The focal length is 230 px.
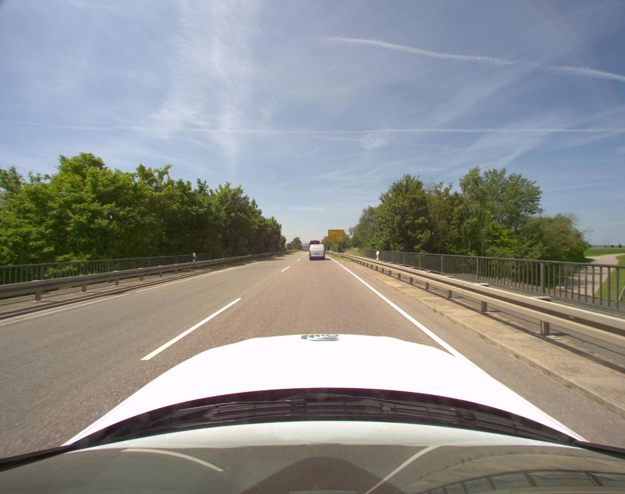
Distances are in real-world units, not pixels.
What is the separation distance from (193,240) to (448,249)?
79.5ft

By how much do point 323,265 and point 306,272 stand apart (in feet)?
16.7

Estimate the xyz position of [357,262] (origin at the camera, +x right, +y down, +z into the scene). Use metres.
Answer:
(3.75, 1.51, 21.78)

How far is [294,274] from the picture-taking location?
44.1 feet

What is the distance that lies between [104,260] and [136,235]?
2.63 meters

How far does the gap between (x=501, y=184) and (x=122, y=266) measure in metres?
45.0

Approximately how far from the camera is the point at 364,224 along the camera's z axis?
33.6 m

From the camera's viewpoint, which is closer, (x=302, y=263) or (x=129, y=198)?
(x=129, y=198)

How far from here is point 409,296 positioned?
6.87m

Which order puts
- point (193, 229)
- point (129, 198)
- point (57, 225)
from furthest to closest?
point (193, 229) > point (129, 198) > point (57, 225)

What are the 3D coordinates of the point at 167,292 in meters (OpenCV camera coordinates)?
(-5.37, 1.67, 8.44)

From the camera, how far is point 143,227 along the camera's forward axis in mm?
15018

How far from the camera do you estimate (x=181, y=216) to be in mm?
19277

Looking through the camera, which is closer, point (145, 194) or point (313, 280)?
point (313, 280)

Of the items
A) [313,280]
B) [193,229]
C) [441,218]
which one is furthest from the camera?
[441,218]

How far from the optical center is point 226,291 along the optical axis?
27.8ft

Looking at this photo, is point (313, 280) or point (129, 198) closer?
point (313, 280)

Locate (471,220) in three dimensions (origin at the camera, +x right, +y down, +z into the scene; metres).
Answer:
(15.48, -2.51, 23.38)

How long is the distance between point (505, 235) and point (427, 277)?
117 ft

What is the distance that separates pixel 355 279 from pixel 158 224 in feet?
53.3

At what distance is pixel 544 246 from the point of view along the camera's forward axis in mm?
39073

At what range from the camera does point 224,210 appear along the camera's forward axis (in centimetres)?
2772

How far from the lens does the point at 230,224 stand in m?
30.7
